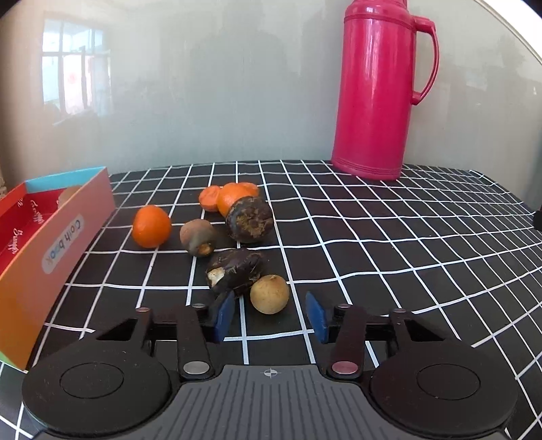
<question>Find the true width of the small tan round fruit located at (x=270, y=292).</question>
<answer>I'd put it at 1.0 inches.</answer>
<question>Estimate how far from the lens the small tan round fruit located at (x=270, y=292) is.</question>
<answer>That's 6.2 inches.</answer>
